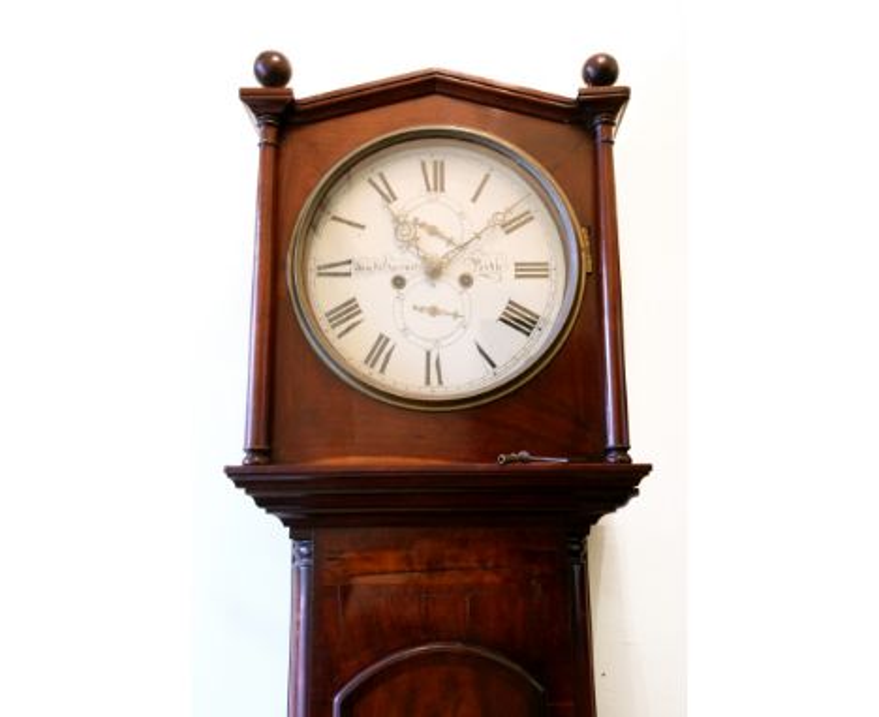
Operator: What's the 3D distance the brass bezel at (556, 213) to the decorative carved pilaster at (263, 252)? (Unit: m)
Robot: 0.4 metres
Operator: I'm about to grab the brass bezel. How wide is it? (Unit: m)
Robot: 0.3 metres
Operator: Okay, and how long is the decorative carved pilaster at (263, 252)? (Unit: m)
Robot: 0.5 metres
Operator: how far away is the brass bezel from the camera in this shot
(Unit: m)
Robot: 1.5 metres
